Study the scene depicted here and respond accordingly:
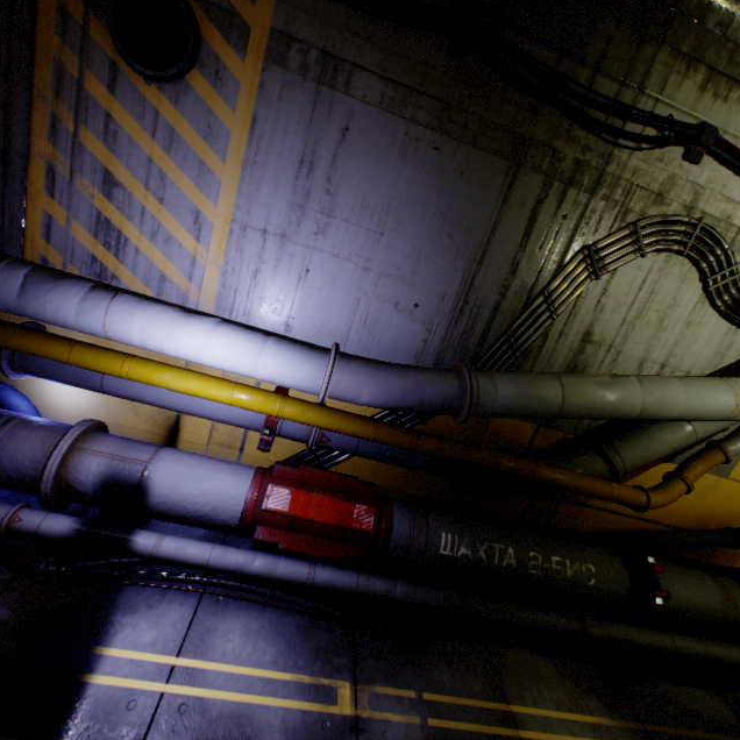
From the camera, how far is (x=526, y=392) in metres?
3.83

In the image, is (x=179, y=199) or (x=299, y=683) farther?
(x=179, y=199)

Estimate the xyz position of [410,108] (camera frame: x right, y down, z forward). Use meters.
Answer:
(0.43, -2.82, 4.01)

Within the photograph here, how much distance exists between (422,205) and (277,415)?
2895 mm

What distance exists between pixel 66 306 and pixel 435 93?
418 centimetres

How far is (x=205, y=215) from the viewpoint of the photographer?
13.7ft

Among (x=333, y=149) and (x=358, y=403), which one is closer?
(x=358, y=403)

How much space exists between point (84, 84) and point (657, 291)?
696 cm

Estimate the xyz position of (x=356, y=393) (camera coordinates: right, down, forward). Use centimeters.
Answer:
(-13, 23, 368)

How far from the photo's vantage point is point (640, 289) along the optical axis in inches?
190

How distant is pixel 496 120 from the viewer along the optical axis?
13.5 feet

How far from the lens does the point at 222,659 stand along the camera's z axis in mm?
3083

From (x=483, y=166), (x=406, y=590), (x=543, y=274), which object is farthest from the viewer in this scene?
(x=543, y=274)

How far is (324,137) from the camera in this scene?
404 cm

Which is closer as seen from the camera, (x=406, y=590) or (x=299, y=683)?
(x=299, y=683)

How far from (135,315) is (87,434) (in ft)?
5.21

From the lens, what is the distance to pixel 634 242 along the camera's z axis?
4572 millimetres

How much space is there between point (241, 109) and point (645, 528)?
26.9 feet

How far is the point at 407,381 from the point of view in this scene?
12.2 feet

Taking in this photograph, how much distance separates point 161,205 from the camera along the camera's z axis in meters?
4.12

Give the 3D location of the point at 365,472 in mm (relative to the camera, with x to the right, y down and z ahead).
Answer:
(-56, 1485, 5371)

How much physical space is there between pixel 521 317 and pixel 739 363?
133 inches

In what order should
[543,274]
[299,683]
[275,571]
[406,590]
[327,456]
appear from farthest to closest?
[327,456] → [543,274] → [406,590] → [275,571] → [299,683]
